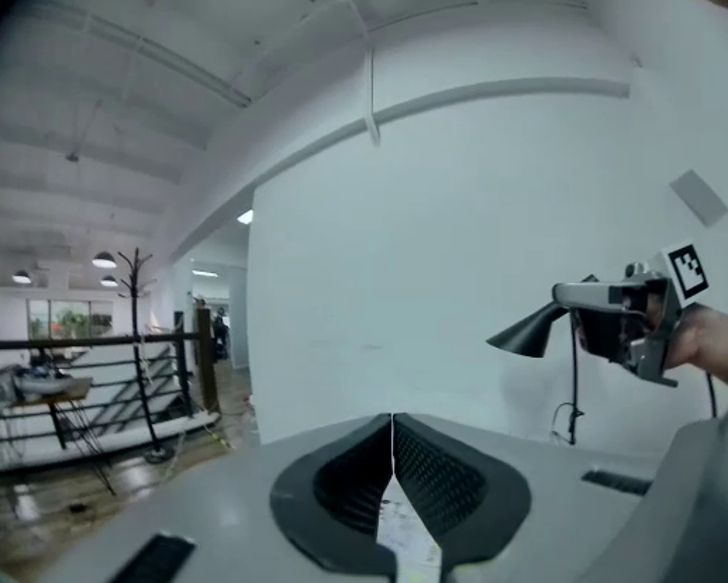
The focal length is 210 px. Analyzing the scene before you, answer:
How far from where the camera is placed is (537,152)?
1.899ft

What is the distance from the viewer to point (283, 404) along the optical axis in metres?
1.17

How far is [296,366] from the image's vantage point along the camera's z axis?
3.658 feet

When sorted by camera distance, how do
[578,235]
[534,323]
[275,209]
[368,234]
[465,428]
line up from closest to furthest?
[465,428]
[534,323]
[578,235]
[368,234]
[275,209]

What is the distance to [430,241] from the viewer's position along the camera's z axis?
2.552 ft

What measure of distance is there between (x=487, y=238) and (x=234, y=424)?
2.82 metres

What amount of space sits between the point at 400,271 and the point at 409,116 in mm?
788

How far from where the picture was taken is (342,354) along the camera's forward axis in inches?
37.44

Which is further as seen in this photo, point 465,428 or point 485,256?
point 485,256

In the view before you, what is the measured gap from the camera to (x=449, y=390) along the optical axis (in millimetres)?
681

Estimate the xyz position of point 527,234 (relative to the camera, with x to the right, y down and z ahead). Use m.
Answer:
(0.544, -0.205, 0.593)

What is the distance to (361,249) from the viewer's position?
943 millimetres

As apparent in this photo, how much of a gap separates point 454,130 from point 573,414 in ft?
3.62

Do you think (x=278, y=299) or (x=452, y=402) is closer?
(x=452, y=402)

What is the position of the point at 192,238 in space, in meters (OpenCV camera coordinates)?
(-2.238, -0.718, 2.400)

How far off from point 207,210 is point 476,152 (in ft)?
8.01

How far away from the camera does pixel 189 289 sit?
11.614ft

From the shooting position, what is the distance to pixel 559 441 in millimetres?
394

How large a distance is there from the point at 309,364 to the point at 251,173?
148.2 centimetres

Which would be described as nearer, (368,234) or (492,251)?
(492,251)

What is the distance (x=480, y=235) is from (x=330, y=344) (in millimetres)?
796

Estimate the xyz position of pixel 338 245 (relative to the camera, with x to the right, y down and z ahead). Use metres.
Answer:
(-0.122, -0.219, 1.016)

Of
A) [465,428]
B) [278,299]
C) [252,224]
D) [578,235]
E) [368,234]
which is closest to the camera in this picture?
[465,428]
